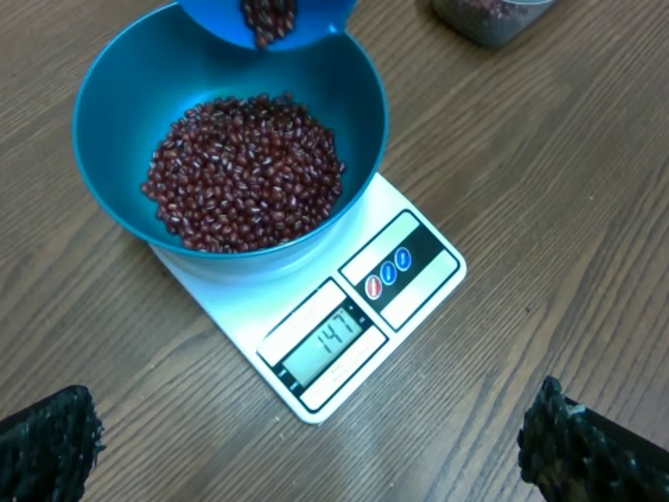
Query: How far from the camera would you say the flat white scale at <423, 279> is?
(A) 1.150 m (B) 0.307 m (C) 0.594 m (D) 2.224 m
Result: B
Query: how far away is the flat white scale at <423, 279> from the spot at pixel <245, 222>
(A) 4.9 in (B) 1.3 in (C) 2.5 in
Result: A
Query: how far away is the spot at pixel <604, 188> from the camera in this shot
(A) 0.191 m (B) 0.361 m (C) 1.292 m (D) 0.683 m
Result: B
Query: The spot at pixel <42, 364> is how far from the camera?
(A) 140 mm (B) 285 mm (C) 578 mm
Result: B
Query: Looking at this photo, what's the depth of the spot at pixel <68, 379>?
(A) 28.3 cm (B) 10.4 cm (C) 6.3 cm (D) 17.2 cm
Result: A
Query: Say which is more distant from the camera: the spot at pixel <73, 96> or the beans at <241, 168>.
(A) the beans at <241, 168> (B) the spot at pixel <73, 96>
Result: B
